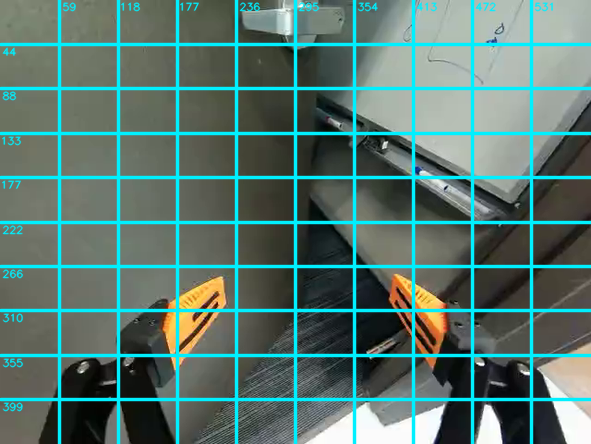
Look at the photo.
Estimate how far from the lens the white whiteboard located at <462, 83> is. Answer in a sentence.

It's about 21.0 inches away.

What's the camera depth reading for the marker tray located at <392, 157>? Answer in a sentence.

The depth is 29.7 inches.

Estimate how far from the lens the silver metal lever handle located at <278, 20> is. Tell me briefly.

Somewhere near 9.6 inches.

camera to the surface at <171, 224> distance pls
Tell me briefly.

Estimated at 12.3 inches.

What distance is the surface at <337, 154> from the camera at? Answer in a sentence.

I'd say 54.0 inches.

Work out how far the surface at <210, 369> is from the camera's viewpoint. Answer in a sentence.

I'd say 22.7 inches.

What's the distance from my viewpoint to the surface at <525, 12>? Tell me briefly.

Estimated at 15.4 inches.

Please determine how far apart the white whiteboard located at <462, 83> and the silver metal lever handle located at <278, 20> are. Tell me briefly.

Close to 20.6 inches.

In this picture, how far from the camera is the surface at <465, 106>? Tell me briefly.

Maybe 21.2 inches.

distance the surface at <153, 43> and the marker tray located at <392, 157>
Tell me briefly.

28.0 inches

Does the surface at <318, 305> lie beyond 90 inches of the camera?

No.

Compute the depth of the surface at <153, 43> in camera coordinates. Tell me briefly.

8.3 inches from the camera.

